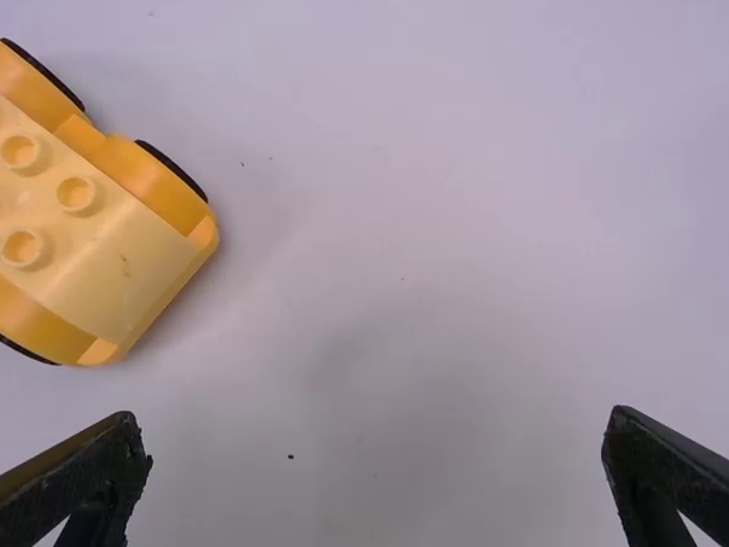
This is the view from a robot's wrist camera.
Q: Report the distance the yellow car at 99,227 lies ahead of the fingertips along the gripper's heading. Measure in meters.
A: Approximately 0.034 m
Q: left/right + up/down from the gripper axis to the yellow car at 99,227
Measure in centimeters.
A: 6.6 cm left; 3.1 cm up
